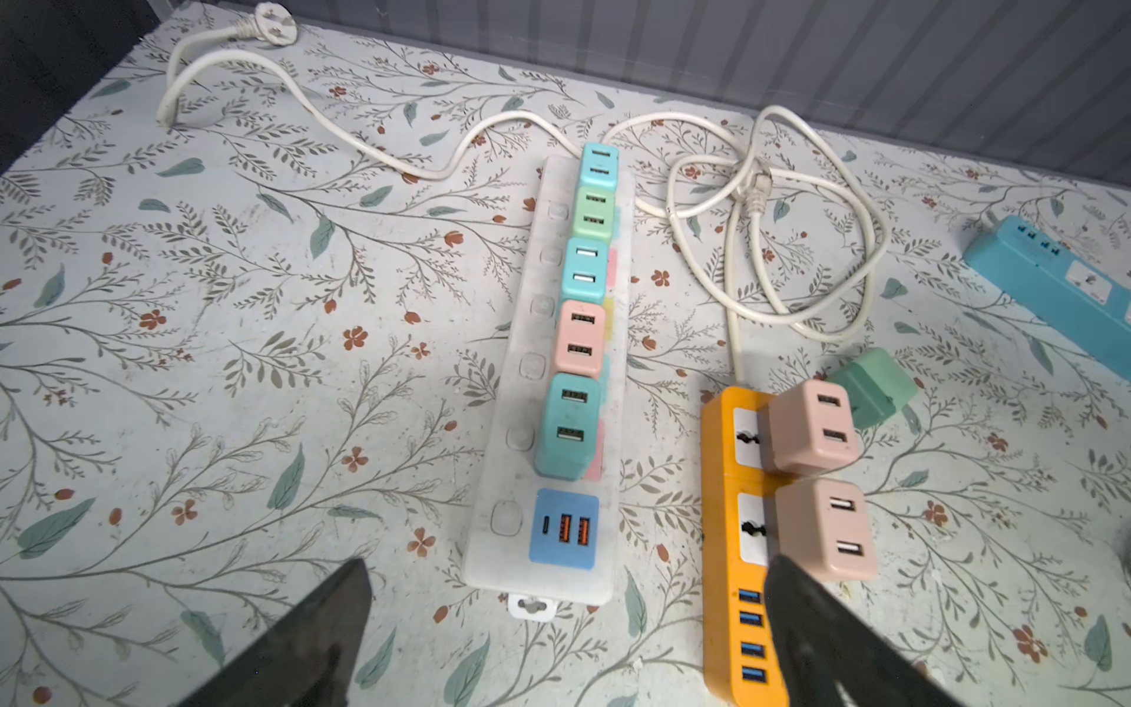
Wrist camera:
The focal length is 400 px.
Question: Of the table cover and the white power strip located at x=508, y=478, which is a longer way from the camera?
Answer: table cover

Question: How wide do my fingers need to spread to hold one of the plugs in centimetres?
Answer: 2.5

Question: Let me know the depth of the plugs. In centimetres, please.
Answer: 20.8

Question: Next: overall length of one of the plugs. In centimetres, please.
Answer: 3.9

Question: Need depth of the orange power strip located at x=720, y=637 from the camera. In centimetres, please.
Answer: 20.5

